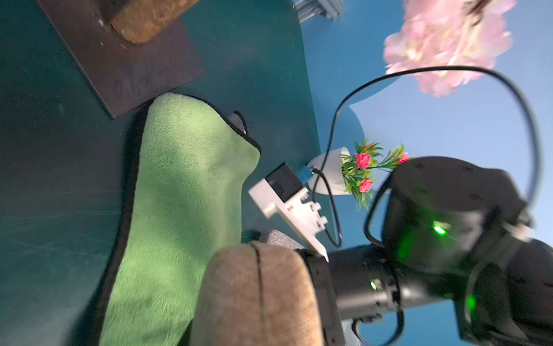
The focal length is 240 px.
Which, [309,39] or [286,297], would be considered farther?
[309,39]

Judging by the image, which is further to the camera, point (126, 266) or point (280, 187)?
point (280, 187)

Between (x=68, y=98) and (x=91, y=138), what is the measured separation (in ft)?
0.10

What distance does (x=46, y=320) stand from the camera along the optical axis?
13.3cm

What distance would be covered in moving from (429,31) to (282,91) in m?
0.28

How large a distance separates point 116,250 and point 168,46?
19.6 cm

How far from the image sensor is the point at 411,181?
0.18 metres

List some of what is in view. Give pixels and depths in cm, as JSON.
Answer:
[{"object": "tan case", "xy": [259, 314], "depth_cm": 6.4}]

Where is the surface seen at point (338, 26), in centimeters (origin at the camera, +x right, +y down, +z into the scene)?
(14.0, -31.8, 59.4)

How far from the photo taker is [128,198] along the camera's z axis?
0.617 ft

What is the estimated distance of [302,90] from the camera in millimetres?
563

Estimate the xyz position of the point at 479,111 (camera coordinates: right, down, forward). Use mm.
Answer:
(404, -114, 540)

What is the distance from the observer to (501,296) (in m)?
0.18

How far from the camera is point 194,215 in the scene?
221 mm

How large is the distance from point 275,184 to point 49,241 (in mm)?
180

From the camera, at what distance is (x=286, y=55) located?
0.51 metres

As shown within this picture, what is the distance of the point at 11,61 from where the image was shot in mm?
137

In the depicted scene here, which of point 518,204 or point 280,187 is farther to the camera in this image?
point 280,187
